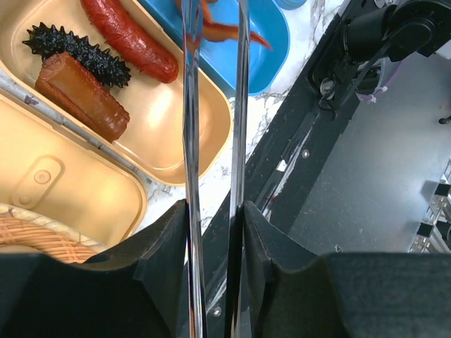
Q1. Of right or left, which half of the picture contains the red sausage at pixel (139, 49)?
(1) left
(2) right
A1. (1) left

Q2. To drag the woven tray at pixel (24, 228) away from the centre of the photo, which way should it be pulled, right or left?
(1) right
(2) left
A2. (2) left

